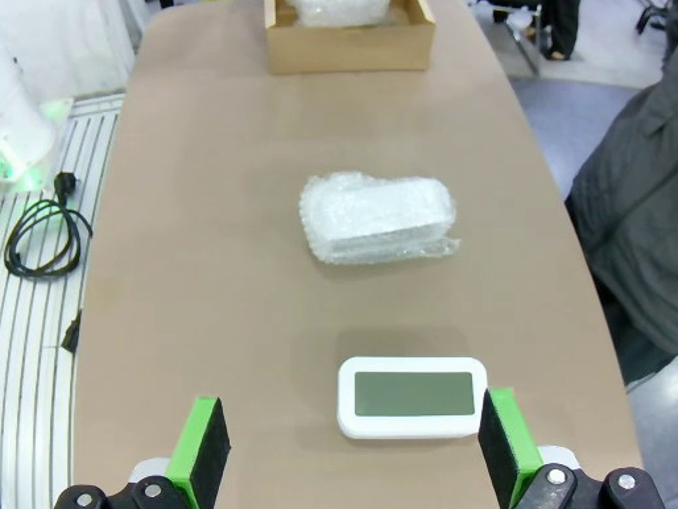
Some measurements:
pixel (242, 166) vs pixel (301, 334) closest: pixel (301, 334)
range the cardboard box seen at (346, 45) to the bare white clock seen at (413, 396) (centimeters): 49
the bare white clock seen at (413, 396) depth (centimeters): 41
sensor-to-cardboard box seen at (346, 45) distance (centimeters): 65
